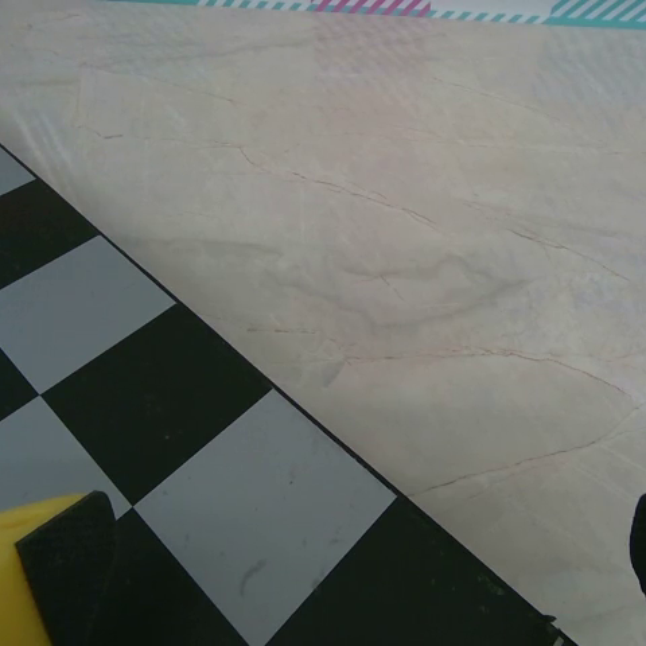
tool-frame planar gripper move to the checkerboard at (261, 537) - left 2.3cm, then down 1.5cm
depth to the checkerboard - 10.8cm
